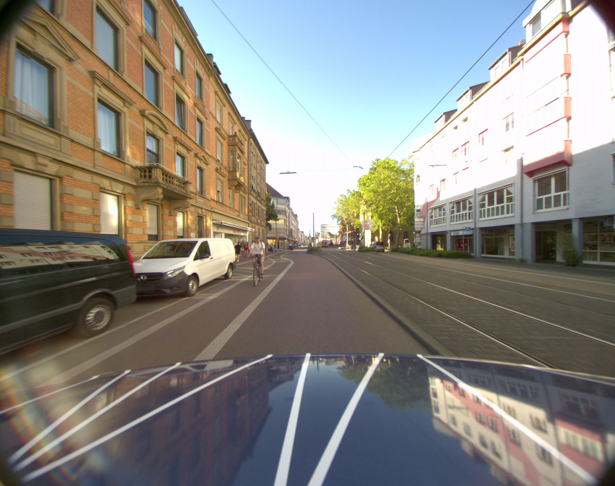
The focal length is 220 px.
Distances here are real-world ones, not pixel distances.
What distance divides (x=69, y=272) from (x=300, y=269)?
1101 centimetres

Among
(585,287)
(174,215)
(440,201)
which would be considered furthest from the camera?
(440,201)

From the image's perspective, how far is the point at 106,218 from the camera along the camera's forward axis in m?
9.11

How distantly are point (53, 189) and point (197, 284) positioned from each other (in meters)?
5.76

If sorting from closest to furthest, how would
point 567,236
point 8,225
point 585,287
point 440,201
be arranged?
point 8,225, point 585,287, point 567,236, point 440,201

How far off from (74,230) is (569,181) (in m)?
25.7

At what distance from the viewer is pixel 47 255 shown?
10.5ft

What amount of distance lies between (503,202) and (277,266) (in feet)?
74.8

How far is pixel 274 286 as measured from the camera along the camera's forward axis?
8.62 meters

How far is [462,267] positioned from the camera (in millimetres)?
15023

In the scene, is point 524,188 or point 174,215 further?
point 524,188

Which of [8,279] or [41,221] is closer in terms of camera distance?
[8,279]

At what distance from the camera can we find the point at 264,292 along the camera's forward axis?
7.63 meters

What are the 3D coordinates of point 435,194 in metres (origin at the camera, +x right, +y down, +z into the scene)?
(17.01, -6.80, 29.09)

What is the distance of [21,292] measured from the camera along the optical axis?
286 centimetres

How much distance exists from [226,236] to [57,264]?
20.7 m

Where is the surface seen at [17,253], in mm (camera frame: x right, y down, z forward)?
(-4036, 114, 2998)

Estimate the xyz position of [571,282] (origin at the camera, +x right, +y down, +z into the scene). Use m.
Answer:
(11.65, 1.65, 9.58)

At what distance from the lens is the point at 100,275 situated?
4.00 m

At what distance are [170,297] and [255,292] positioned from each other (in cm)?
261

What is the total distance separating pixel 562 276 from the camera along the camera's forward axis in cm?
1190

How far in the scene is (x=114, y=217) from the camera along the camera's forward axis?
9.47 m

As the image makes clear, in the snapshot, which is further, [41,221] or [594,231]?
[594,231]
